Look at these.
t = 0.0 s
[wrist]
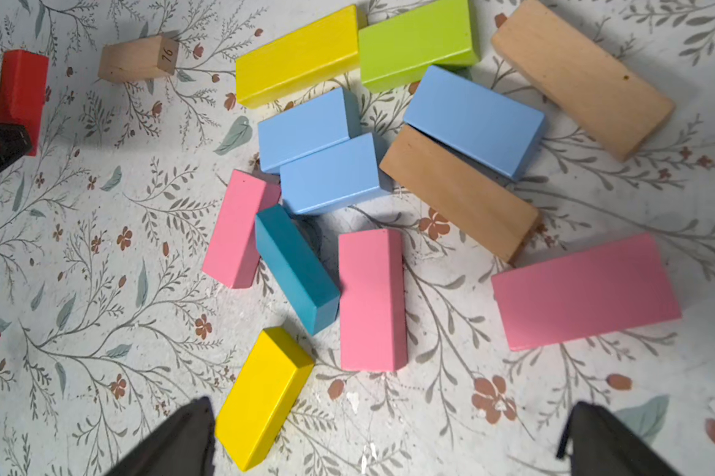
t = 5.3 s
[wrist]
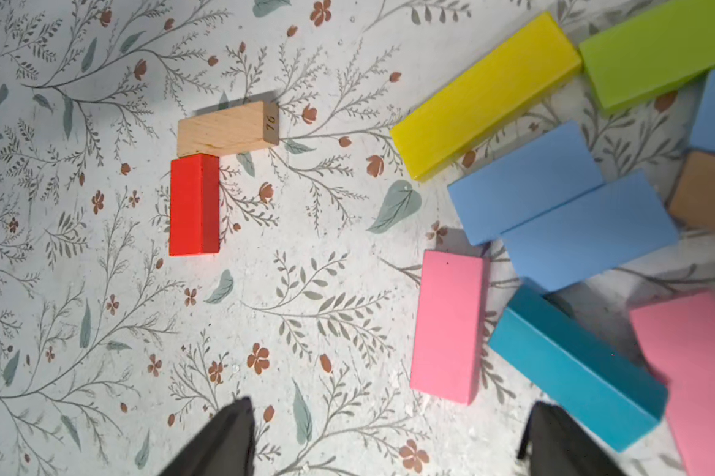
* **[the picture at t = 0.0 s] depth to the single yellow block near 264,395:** 8.3 in
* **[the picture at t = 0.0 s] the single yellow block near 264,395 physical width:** 1.3 in
